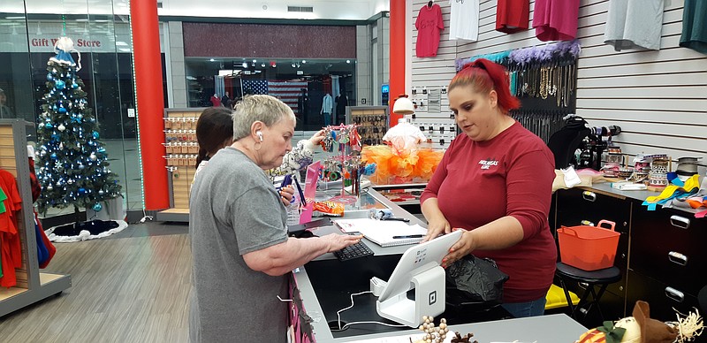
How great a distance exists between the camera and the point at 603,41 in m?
4.74

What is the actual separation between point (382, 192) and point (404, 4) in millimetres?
4709

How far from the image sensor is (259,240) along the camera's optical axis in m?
1.67

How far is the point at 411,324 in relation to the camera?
1652 mm

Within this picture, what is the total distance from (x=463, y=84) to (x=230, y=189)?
100 cm

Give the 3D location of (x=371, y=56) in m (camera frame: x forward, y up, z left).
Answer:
(13.08, 2.97, -0.47)

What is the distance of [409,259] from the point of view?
4.86ft

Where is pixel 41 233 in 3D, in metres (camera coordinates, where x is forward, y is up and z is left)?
(4.61, -0.57, 2.84)

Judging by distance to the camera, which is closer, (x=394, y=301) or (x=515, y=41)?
(x=394, y=301)

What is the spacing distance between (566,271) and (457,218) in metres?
1.46

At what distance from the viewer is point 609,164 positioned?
431cm

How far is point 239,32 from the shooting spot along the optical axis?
1240cm

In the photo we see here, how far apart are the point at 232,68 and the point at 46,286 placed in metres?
8.68

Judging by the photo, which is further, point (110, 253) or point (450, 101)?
point (110, 253)

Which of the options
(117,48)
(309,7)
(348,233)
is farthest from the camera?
(309,7)

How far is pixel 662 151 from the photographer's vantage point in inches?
165

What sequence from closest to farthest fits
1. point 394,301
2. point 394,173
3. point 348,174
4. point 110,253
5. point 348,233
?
point 394,301
point 348,233
point 348,174
point 394,173
point 110,253

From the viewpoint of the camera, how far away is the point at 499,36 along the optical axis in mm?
6543

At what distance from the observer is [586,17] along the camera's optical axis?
4.95 metres

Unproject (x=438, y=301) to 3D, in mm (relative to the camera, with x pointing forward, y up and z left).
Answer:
(1661, -424, -279)

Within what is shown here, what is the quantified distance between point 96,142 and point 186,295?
3565 mm

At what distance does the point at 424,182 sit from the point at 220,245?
3172mm

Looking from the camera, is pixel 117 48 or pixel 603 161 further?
pixel 117 48
